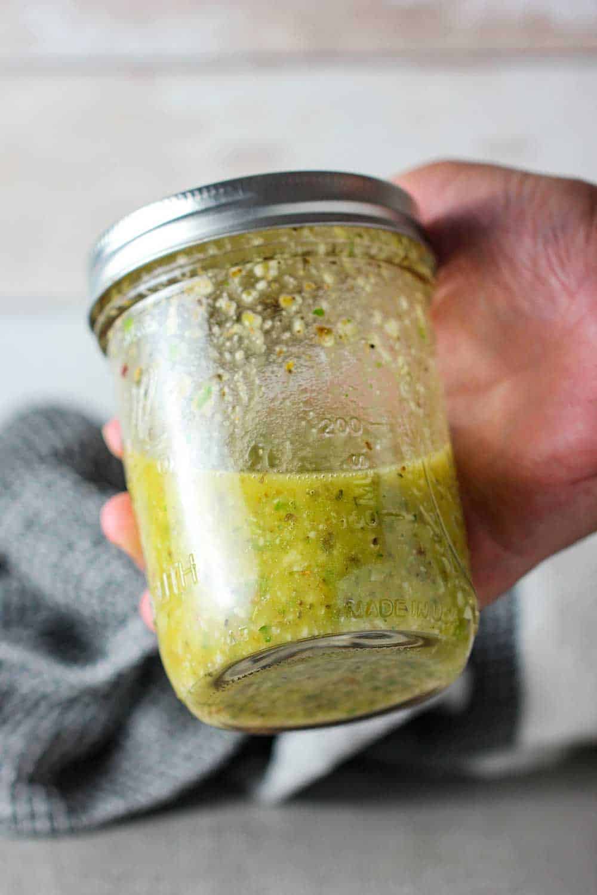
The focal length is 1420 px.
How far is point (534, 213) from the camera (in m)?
0.345
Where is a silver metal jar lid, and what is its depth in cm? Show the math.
Pixel: (245, 216)
Edges: (95, 246), (401, 190)
Apparent size = sqrt((401 - 95)^2 + (246 - 190)^2) = 311 px
Actual size: about 6.4 cm
Depth = focal length * actual size / apparent size = 1420 * 6.4 / 311 = 29.2 cm
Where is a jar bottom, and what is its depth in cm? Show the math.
Pixel: (329, 681)
Edges: (190, 705), (466, 654)
Apparent size = sqrt((466 - 190)^2 + (705 - 654)^2) = 281 px
Actual size: about 6.1 cm
Depth = focal length * actual size / apparent size = 1420 * 6.1 / 281 = 30.8 cm
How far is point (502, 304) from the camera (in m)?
0.360
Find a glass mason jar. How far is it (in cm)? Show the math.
Pixel: (288, 449)
Edges: (243, 181), (333, 722)
Apparent size = sqrt((333 - 243)^2 + (722 - 181)^2) = 548 px
Actual size: about 11.3 cm
Depth = focal length * actual size / apparent size = 1420 * 11.3 / 548 = 29.3 cm
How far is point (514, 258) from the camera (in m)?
0.352
